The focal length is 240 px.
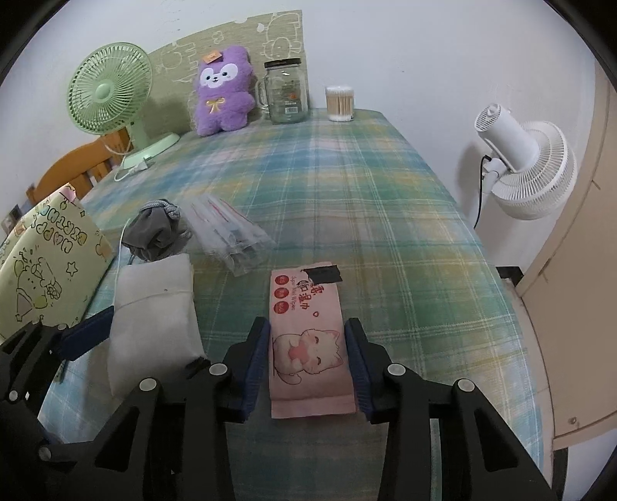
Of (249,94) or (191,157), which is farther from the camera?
(249,94)

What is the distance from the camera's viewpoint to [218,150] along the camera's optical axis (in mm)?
355

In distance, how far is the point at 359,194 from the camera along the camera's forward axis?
0.216 metres

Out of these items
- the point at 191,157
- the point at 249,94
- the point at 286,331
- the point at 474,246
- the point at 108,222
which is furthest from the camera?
the point at 249,94

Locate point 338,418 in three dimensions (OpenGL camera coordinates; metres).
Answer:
(0.016, -0.074, -0.097)

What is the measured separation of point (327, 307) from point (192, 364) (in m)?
0.078

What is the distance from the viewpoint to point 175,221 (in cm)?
18.1

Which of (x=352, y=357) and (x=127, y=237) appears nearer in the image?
(x=352, y=357)

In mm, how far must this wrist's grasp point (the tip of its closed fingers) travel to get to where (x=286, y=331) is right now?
15

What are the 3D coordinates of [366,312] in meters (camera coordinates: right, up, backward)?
(0.035, -0.028, -0.134)

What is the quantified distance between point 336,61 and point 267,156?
35.1 centimetres

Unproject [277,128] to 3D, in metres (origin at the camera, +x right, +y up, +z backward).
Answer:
(-0.056, 0.260, -0.398)

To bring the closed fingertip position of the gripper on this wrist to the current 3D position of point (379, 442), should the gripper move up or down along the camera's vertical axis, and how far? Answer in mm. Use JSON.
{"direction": "down", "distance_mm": 48}

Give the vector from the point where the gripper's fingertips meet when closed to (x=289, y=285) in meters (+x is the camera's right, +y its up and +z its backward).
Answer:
(-0.011, 0.024, -0.014)

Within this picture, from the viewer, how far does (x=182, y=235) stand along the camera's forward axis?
0.190m

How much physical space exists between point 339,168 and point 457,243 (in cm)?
15.7

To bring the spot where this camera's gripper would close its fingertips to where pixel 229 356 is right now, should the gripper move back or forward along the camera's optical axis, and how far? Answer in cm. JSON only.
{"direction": "back", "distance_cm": 4.2}

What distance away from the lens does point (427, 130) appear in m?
0.494

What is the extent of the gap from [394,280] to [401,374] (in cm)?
8.3

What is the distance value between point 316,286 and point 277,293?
0.076 feet

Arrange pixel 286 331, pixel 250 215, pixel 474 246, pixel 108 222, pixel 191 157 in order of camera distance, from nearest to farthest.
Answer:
pixel 286 331 < pixel 474 246 < pixel 250 215 < pixel 108 222 < pixel 191 157

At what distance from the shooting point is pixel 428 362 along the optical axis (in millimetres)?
109

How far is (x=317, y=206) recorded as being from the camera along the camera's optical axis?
0.208 metres

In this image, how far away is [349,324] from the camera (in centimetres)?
11.2

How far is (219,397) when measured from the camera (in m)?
0.067

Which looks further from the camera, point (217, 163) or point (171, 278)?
point (217, 163)

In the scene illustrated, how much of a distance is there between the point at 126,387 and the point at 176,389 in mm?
62
